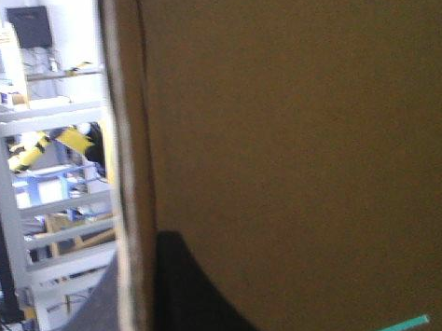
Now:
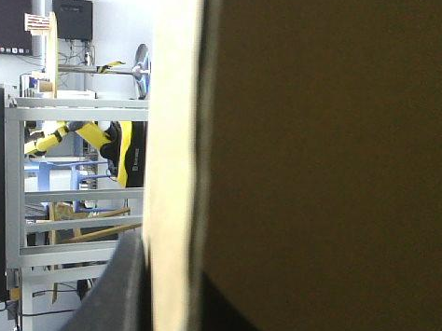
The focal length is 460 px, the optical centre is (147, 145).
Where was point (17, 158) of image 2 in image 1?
[4, 176]
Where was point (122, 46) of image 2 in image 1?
[84, 46]
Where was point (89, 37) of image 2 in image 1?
[51, 43]
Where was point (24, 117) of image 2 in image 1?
[3, 133]
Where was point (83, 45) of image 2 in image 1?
[46, 51]
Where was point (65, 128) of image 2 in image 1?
[46, 138]
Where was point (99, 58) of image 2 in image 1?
[64, 62]
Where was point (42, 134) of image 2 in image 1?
[23, 148]
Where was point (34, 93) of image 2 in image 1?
[7, 108]
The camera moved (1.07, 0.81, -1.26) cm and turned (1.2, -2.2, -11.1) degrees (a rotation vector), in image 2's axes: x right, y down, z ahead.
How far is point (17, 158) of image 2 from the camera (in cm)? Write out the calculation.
Same point in image 1: (4, 176)
Lens distortion: small
With the camera's turn undone = (4, 176) rotated by (-1.2, 2.2, 11.1) degrees = (19, 159)
Disparity in x = 19 - 17 = 2 px, too small to triangulate
Depth ≈ 182.4 cm
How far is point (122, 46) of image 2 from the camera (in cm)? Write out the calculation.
Same point in image 1: (84, 46)
Lens distortion: small
With the camera's turn undone = (84, 46) rotated by (-1.2, 2.2, 11.1) degrees = (121, 48)
Disparity in y = 48 - 46 = 2 px, too small to triangulate
Depth ≈ 547.2 cm
